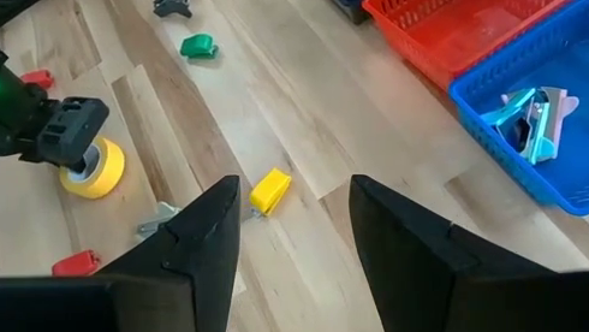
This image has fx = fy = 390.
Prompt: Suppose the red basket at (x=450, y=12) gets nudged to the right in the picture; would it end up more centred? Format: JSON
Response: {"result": "no"}

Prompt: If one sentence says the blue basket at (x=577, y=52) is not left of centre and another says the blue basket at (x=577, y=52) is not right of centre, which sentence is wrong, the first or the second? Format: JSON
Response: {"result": "the second"}

